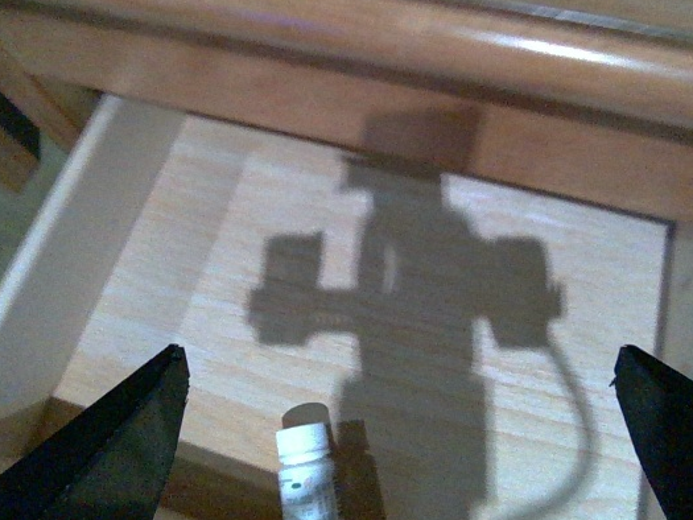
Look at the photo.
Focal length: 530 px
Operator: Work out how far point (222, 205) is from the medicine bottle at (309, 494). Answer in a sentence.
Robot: It comes to 18.7 cm.
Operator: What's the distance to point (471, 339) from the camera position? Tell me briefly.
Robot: 30.4 cm from the camera.
